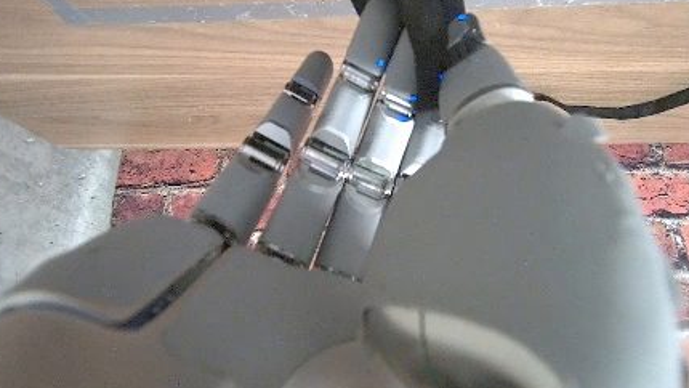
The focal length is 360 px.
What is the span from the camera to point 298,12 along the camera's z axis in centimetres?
31.6

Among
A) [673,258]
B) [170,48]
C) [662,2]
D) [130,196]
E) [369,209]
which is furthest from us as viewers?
[130,196]

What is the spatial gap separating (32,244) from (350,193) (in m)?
0.598

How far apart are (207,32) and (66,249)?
16.48 inches

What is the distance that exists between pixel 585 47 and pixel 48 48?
1.754ft

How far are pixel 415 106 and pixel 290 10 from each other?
23.9 cm

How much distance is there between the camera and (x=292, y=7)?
1.021 feet

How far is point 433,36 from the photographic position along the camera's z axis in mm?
111

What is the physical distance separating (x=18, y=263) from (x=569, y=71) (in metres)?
0.722

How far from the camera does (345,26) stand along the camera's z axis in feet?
1.078

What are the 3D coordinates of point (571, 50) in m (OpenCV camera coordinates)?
(0.229, -0.133, 0.341)

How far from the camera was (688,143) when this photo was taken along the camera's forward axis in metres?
0.498

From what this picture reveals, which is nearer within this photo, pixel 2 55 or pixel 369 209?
pixel 369 209

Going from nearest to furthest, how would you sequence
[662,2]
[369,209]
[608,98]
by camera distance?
1. [369,209]
2. [662,2]
3. [608,98]

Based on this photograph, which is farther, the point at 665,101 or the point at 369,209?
the point at 665,101

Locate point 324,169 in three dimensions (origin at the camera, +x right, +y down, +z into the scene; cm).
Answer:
(-0.6, -0.7, 11.1)

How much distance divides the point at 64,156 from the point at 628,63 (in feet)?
2.513

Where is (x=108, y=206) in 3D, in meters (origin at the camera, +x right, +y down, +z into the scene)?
(-0.369, 0.017, 0.587)

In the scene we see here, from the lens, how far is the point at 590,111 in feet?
1.402

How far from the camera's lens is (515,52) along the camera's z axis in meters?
0.346

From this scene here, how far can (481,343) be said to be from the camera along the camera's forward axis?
0.050m

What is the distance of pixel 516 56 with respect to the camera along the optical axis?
0.352m
